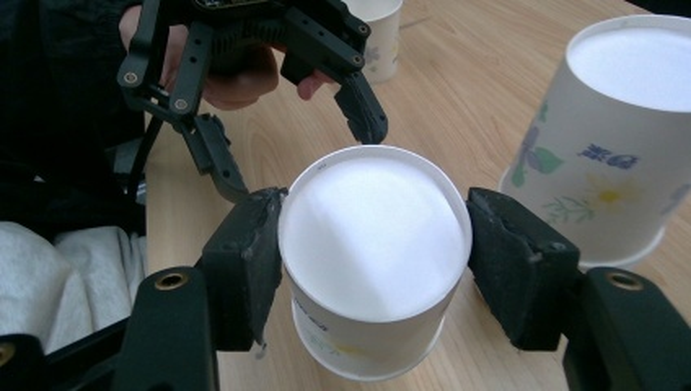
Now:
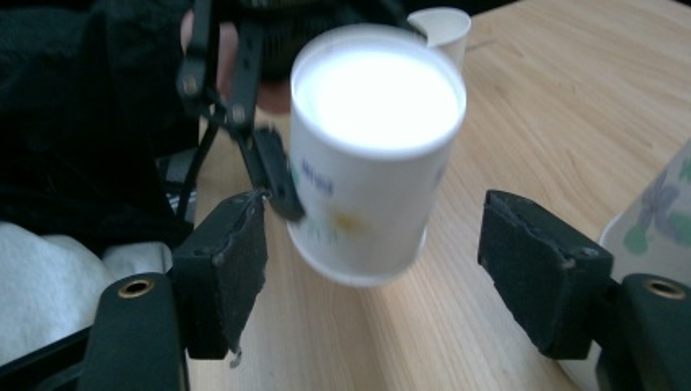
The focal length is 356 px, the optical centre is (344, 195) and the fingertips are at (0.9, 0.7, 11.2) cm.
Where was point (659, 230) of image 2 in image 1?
[530, 164]
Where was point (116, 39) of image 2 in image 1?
[51, 28]
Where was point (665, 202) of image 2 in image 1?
[532, 141]
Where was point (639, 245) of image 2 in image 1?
[519, 178]
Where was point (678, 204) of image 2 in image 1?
[539, 140]
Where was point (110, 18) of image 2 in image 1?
[43, 6]
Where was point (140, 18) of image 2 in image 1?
[76, 7]
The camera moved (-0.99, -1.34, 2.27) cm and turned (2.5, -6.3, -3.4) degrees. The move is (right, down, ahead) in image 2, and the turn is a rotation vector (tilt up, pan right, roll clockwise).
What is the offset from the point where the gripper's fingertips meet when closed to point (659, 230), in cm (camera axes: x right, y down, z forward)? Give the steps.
Same point in image 1: (530, 164)
Lens distortion: small
Without the rotation = (530, 164) rotated by (-2.5, 6.3, 3.4) degrees = (584, 191)
Disparity in x = 584 - 659 = -75 px
Pixels from centre = 584 - 344 = 240 px
Depth = (focal length * move right - pixels from centre * move ahead) / disparity = (356 * (-0.99) - 240 * 2.27) / (-75) = (-352.44 - 544.8) / (-75) = -897.24 / (-75) = 12.0 cm
Right of the camera = (x - centre x) * depth / focal length = (659 - 344) * 12.0 / 356 = 10.6 cm
Down from the camera = (y - centre y) * depth / focal length = (230 - 195) * 12.0 / 356 = 1.2 cm
Offset = (right, down, depth) - fingertips = (10.6, 1.2, 12.0) - (0.9, 0.7, 11.2) = (9.7, 0.5, 0.8) cm
Between the fingers? no
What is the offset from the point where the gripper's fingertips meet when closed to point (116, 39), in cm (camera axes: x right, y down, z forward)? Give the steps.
Same point in image 1: (51, 28)
Lens distortion: small
Without the rotation = (51, 28) rotated by (-2.5, 6.3, 3.4) degrees = (125, 44)
Disparity in x = 125 - 116 = 9 px, too small to triangulate
Depth by eye: about 24.7 cm
Right of the camera: about -16.0 cm
Down from the camera: about -10.9 cm
Offset = (right, down, depth) - fingertips = (-16.0, -10.9, 24.7) - (0.9, 0.7, 11.2) = (-16.9, -11.6, 13.5) cm
Between the fingers? no
